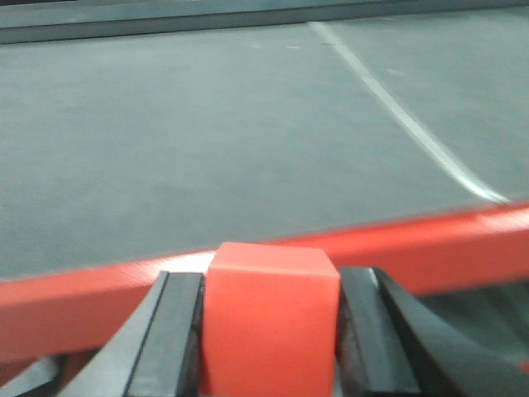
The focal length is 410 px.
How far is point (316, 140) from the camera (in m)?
0.643
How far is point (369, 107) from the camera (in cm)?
73.0
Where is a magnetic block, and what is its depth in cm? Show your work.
Position in the image: (271, 314)
Edge pixels: (203, 318), (335, 325)
Apparent size = √((335 − 203)² + (325 − 318)²) = 132 px
Real size ≈ 3.0 cm
Depth = focal length × real size / apparent size = 410 × 3.0 / 132 = 9.3 cm
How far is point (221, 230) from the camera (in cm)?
48.3
